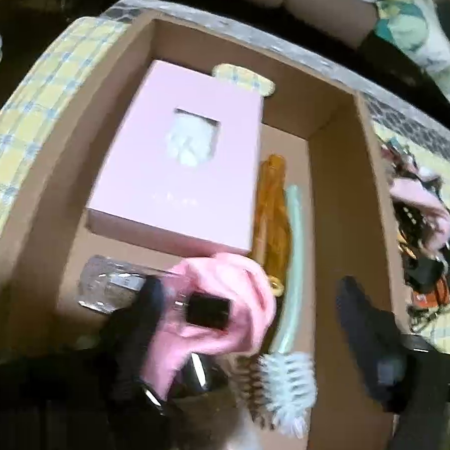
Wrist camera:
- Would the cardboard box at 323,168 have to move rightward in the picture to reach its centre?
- no
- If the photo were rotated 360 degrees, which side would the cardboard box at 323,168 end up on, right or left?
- right
